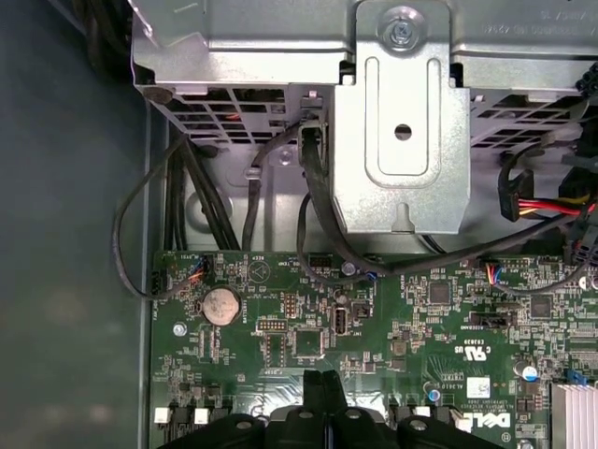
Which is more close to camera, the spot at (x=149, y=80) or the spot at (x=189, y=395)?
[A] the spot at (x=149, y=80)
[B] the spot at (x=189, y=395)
[A] the spot at (x=149, y=80)
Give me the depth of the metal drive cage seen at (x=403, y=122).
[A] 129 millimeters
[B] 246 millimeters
[A] 129 millimeters
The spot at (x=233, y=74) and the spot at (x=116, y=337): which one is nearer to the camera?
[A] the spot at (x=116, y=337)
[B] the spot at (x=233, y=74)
[B] the spot at (x=233, y=74)
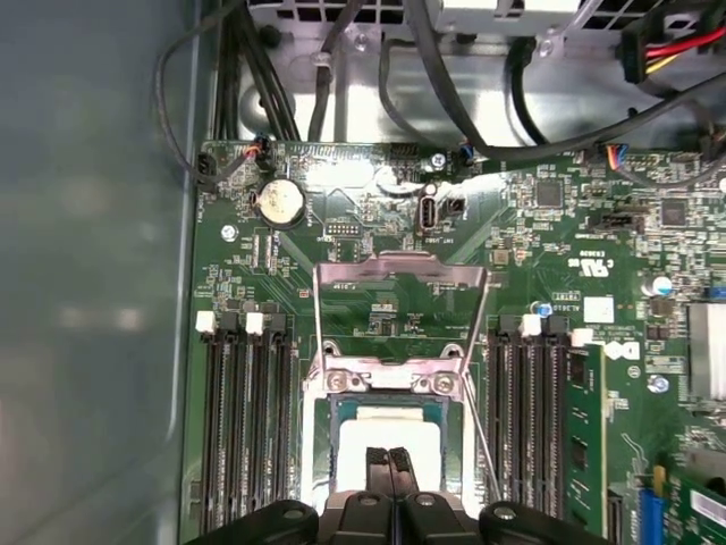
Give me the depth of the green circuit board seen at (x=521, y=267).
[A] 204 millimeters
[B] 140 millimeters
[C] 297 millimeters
[A] 204 millimeters
